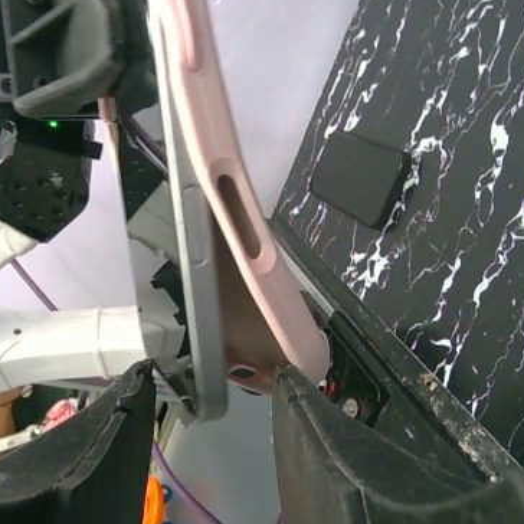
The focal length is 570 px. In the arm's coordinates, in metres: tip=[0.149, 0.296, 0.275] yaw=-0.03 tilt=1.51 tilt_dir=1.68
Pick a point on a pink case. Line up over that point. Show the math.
Pink case: pixel (238, 223)
Spot straight below the gripper: right of the image
Error right in the image ~ 0.036 m (measured parallel to the ground, though from here the point appears left of the landing spot)
Error up in the image ~ 0.020 m
Image right, in the arm's axes = (cos(yaw), sin(yaw)) = (cos(-0.03), sin(-0.03)) = (1.000, -0.030)
Image up, in the arm's axes = (-sin(yaw), cos(yaw)) = (0.030, 1.000)
Move = error right * image right + error up * image up = 0.036 * (1.000, -0.030) + 0.020 * (0.030, 1.000) = (0.037, 0.019) m
Goal = tip + move = (0.149, 0.296) + (0.037, 0.019) = (0.186, 0.315) m
Distance to move = sqrt(0.037**2 + 0.019**2) = 0.042 m
Lined up before the move (within 0.02 m)? 0.042 >= 0.02, so no
